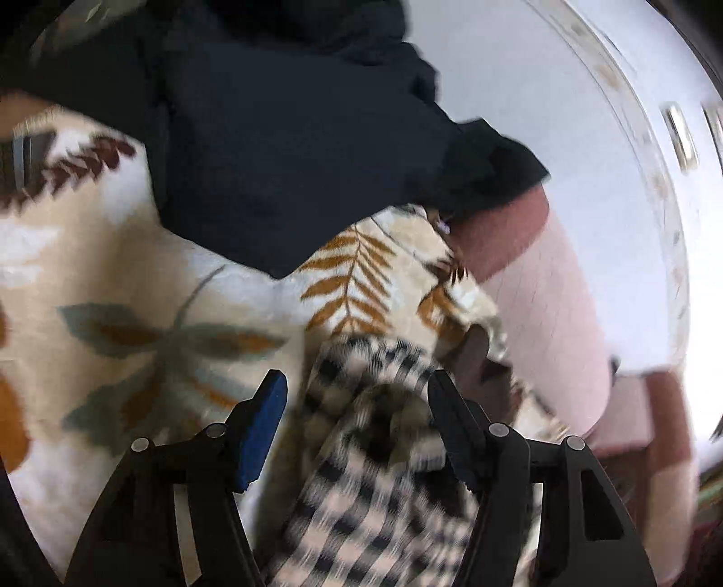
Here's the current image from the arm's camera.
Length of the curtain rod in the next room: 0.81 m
### Of the leaf-patterned blanket at (136,316) and the point at (489,98), which lies nearer to the camera? Answer in a sentence.
That's the leaf-patterned blanket at (136,316).

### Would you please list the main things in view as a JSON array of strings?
["dark navy cloth", "leaf-patterned blanket", "black-and-white checkered cloth", "pink cushions", "gripper fingers"]

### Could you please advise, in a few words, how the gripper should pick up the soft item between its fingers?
Pinch a fold gently and lift slowly.

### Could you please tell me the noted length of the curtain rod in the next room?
0.81 m

### Please compare the dark navy garment at (271,158) and the point at (200,265) and say which is nearer to the camera. Answer in a sentence.
The dark navy garment at (271,158) is closer to the camera.

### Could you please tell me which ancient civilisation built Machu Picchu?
The Inca

### What's the camera's distance to the point at (478,270) in metres? A rough figure will do. Answer in a sentence.
It's about 0.41 meters away.

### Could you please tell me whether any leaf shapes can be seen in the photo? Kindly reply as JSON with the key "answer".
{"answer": "yes"}

